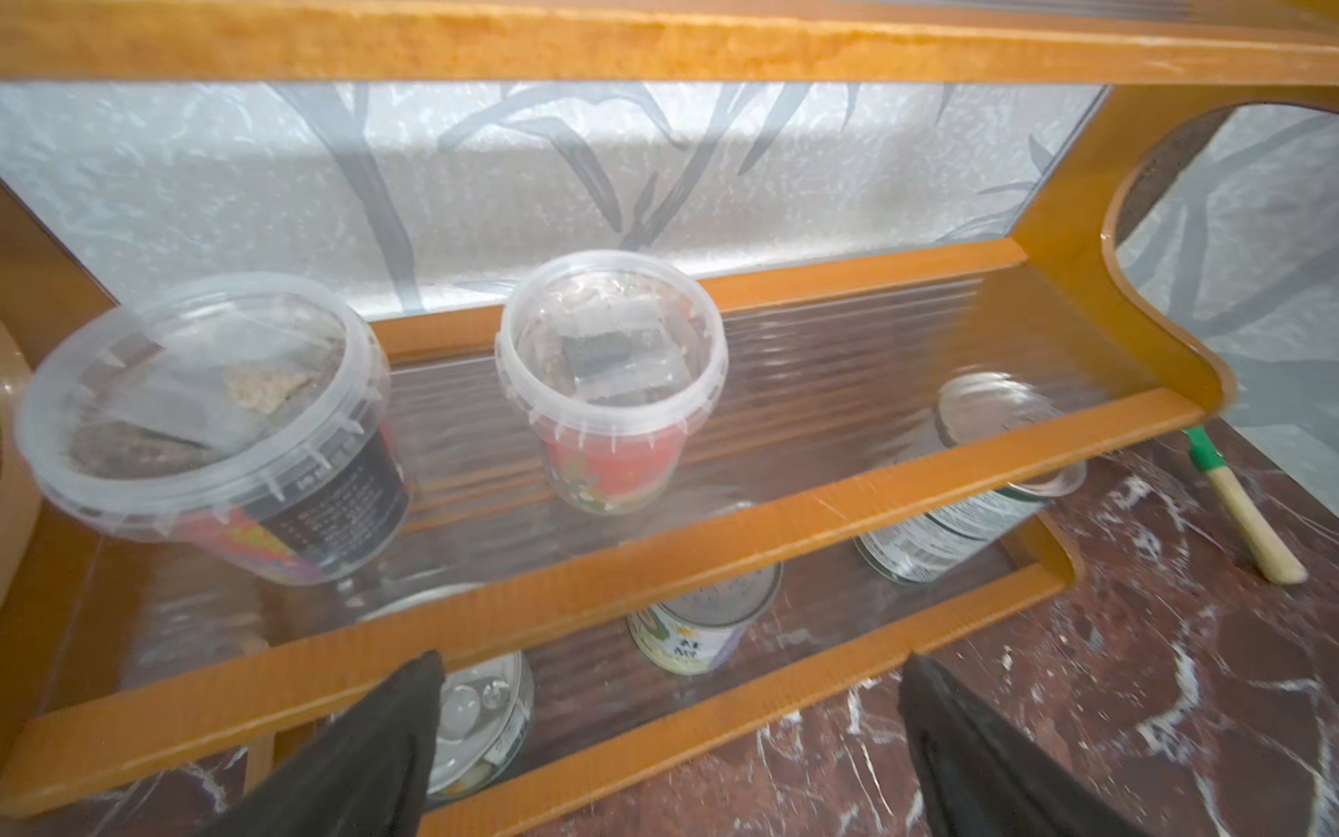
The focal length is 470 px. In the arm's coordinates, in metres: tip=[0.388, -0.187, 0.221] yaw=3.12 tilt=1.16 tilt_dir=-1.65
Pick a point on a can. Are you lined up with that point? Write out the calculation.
Can: at (690, 629)
Going straight down, the gripper lands at: (619, 769)
Gap right in the image: about 0.026 m
Gap up in the image: about 0.045 m
Image right, in the arm's axes = (cos(yaw), sin(yaw)) = (cos(3.12), sin(3.12)) = (-1.000, 0.022)
Image up, in the arm's axes = (-sin(yaw), cos(yaw)) = (-0.022, -1.000)
Move = gap right * image right + gap up * image up = 0.026 * (-1.000, 0.022) + 0.045 * (-0.022, -1.000) = (-0.027, -0.044) m
New position = tip + move = (0.388, -0.187) + (-0.027, -0.044) = (0.361, -0.231) m
Distance to move = sqrt((-0.027)^2 + (-0.044)^2) = 0.052 m
Lined up (within 0.02 m)? 0.052 >= 0.02, so no
